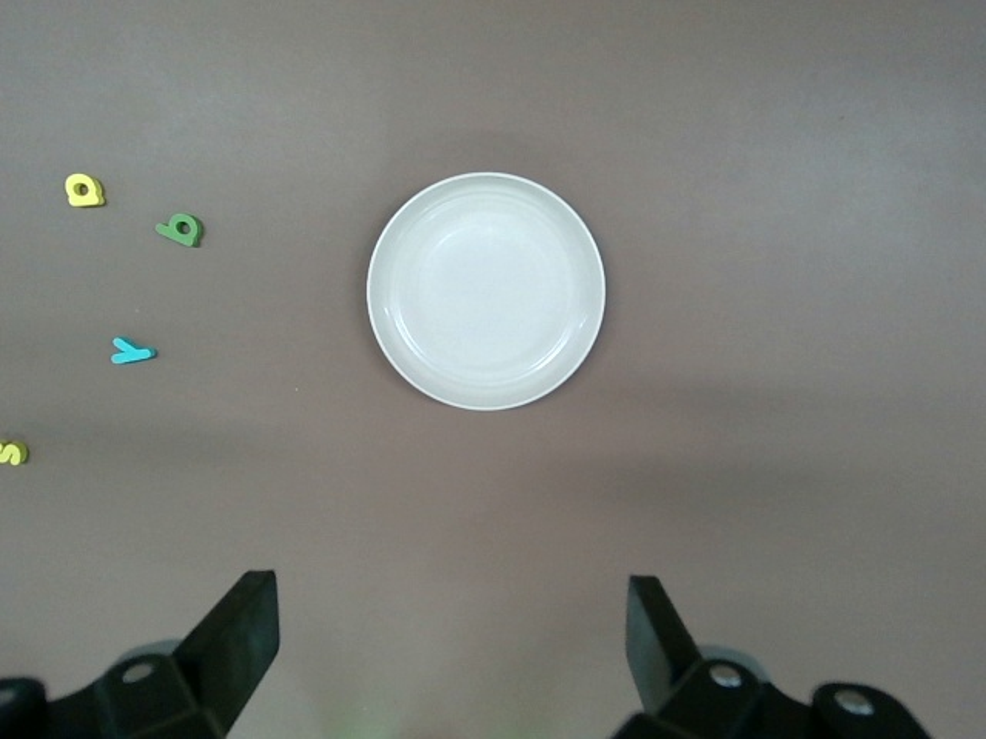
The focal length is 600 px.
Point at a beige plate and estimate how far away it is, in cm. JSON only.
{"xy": [484, 291], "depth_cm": 51.5}
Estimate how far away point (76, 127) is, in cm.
48.0
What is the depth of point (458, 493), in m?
0.562
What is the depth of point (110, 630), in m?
0.590
